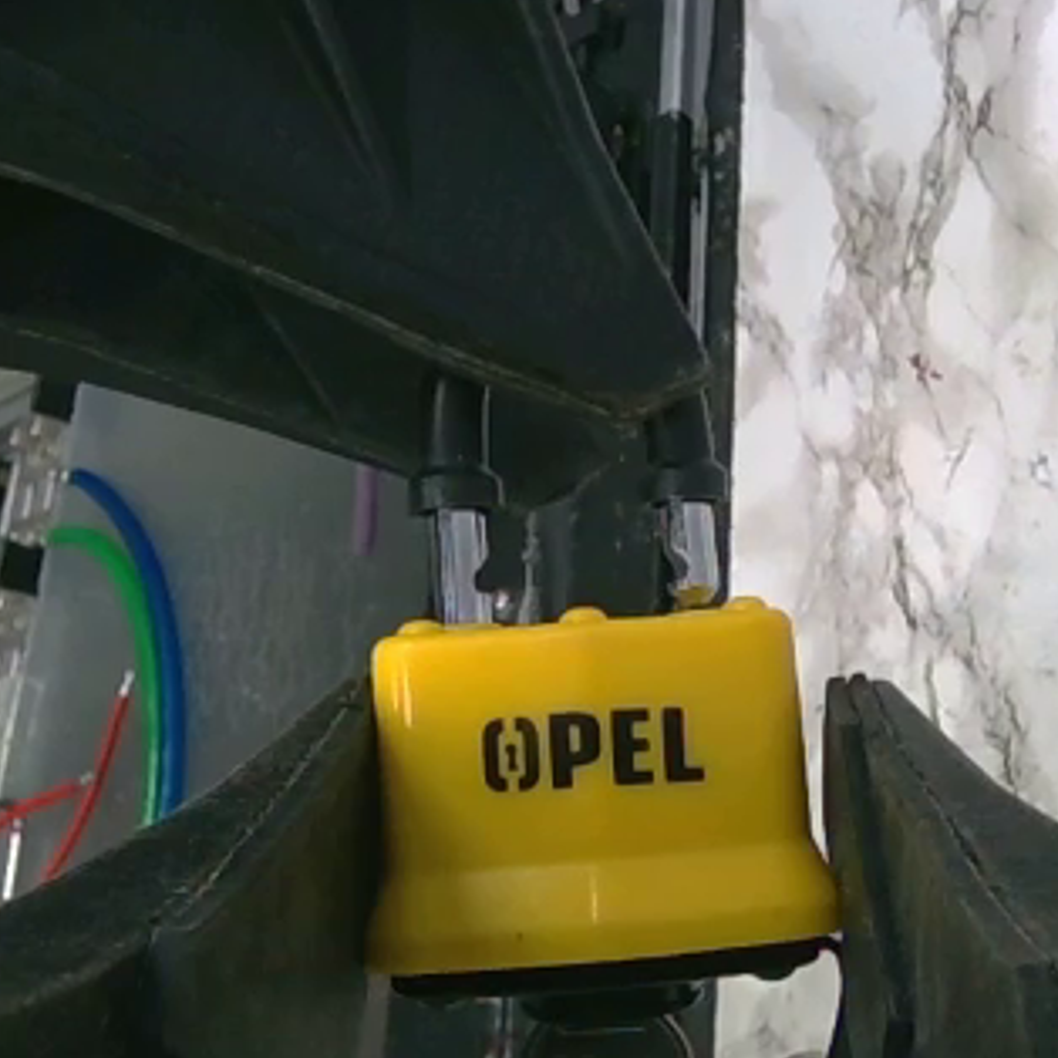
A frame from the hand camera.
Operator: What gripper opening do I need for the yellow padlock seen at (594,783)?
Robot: 41 mm
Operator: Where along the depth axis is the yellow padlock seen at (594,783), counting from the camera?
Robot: 130 mm
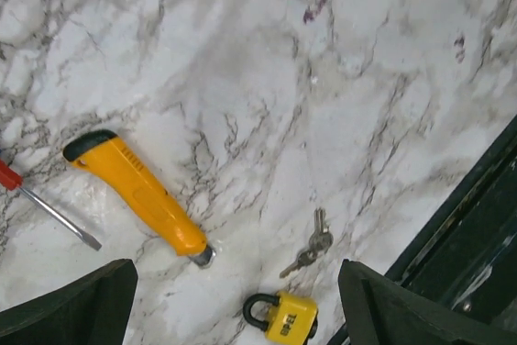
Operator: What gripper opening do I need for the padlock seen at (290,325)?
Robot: 46 mm
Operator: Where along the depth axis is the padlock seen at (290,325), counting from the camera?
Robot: 323 mm
